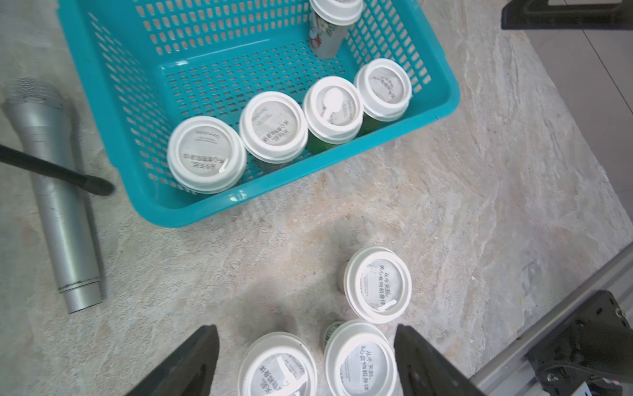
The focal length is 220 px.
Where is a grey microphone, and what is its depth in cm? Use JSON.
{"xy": [60, 213], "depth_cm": 22.0}
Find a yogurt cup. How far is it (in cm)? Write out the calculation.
Position in the image: (374, 277)
Endpoints: (349, 303), (405, 265)
Span in the image = sqrt((405 - 349)^2 + (303 - 265)^2) = 68 px
Actual span: about 6.8 cm
Depth = focal length * actual span / span in the image = 220 * 6.8 / 68 = 22.0 cm
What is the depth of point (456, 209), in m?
0.34
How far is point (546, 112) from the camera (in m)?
0.43
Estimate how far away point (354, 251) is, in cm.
30.0
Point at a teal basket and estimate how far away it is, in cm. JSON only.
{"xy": [172, 61], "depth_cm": 29.6}
